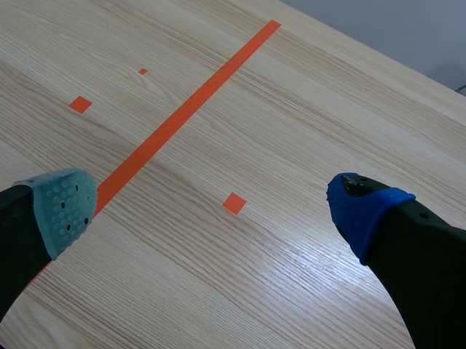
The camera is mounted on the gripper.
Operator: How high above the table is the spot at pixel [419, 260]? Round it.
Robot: 22 cm
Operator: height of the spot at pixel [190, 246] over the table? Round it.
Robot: 0 cm
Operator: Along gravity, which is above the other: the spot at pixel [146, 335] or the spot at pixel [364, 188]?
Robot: The spot at pixel [364, 188]
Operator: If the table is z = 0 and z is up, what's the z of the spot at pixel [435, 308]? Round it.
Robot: 22 cm
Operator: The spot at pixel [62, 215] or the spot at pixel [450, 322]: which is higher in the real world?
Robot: The spot at pixel [450, 322]
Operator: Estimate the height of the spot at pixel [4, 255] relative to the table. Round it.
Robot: 20 cm
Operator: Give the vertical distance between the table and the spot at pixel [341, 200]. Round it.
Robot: 20 cm
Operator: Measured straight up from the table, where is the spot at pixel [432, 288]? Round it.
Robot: 22 cm
